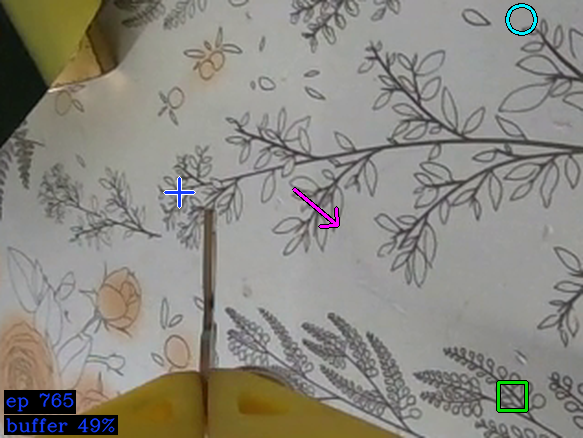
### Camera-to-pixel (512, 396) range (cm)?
13 cm.

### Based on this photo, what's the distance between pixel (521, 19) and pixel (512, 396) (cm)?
6 cm.

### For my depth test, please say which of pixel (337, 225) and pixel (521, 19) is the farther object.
Pixel (337, 225).

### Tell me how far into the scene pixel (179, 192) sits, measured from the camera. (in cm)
18 cm.

